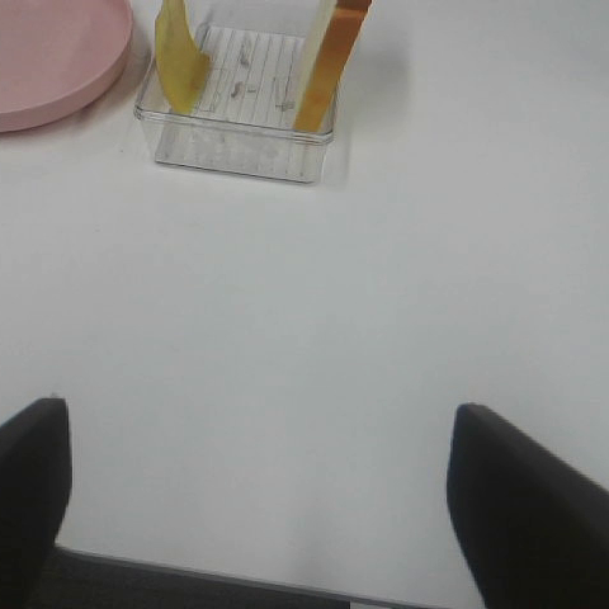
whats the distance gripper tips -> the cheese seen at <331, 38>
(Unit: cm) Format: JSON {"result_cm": 33.9}
